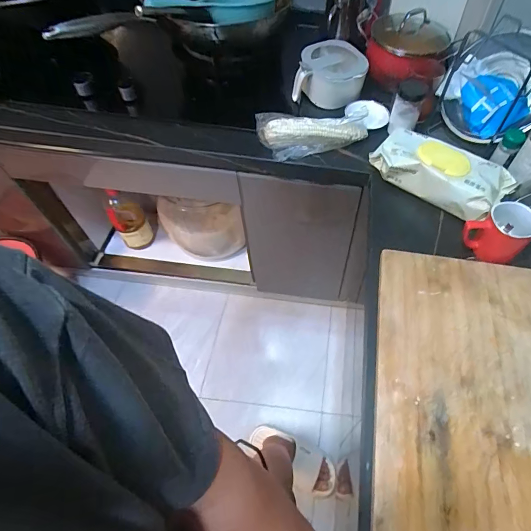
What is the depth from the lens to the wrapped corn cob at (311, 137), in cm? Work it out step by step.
Edge pixels: (256, 129), (367, 137)
True size across the view ≈ 22.6 cm
Apparent size = √((367 - 256)² + (137 - 129)²) = 111 px
Focal length ≈ 370 px
Distance = focal length · true size / apparent size = 370 · 22.6 / 111 = 75.3 cm
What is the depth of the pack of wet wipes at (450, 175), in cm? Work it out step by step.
Edge pixels: (381, 143), (499, 202)
True size across the view ≈ 24.5 cm
Apparent size = √((499 - 381)² + (202 - 143)²) = 132 px
Distance = focal length · true size / apparent size = 370 · 24.5 / 132 = 68.7 cm
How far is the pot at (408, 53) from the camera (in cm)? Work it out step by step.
Edge pixels: (366, 47), (451, 47)
True size across the view ≈ 19.3 cm
Apparent size = 451 - 366 = 85 px
Distance = focal length · true size / apparent size = 370 · 19.3 / 85 = 84.0 cm
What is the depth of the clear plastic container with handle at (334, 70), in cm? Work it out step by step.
Edge pixels: (295, 74), (367, 74)
True size across the view ≈ 16.4 cm
Apparent size = 367 - 295 = 72 px
Distance = focal length · true size / apparent size = 370 · 16.4 / 72 = 84.3 cm
